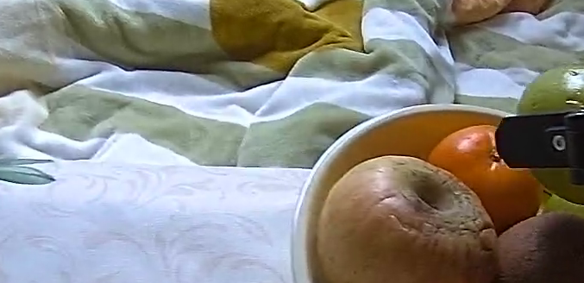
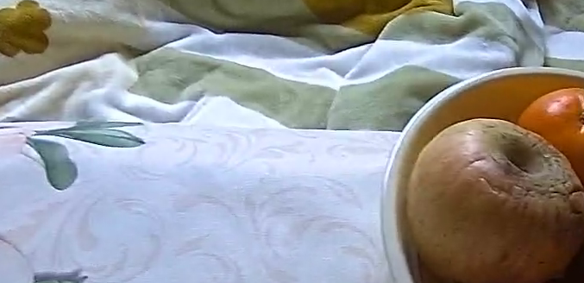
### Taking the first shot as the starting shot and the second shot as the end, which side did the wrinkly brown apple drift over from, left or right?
Left

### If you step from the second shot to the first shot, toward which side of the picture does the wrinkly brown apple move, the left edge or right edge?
Left edge

